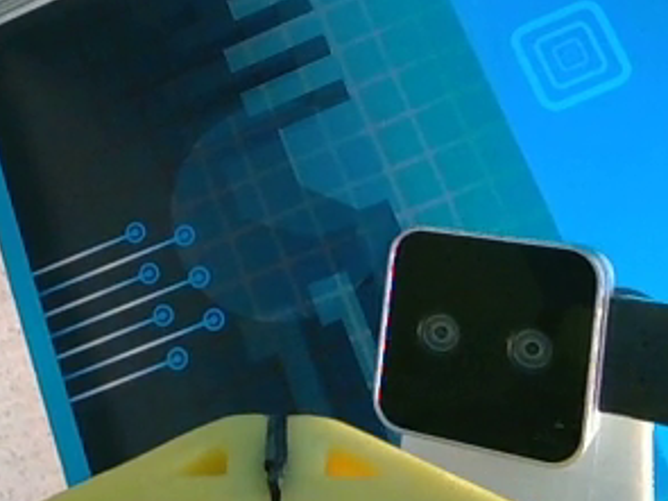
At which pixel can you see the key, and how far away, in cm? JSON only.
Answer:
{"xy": [272, 463], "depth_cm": 8.1}

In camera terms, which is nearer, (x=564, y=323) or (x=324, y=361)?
(x=564, y=323)

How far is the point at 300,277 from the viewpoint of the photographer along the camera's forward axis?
71.7cm

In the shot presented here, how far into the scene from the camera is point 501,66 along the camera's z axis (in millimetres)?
714

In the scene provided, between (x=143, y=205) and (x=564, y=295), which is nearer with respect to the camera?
(x=564, y=295)

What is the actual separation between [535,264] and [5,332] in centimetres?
54.4

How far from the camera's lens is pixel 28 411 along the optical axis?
63.3 centimetres

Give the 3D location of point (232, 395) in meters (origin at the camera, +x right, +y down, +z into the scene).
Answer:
(-0.082, 0.113, 0.713)

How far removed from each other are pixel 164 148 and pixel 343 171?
0.15m

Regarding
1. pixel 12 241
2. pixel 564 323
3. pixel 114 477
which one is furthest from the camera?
pixel 12 241

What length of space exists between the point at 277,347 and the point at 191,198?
0.14 meters

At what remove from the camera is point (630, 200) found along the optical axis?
69.0cm

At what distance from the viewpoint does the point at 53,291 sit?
74.0cm

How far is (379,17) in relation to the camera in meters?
0.73

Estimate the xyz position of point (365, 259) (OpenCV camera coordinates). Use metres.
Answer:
(0.024, 0.006, 0.712)

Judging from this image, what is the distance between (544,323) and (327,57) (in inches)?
23.15

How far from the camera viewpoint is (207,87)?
74.4 centimetres

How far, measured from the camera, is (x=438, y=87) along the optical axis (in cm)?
71.9
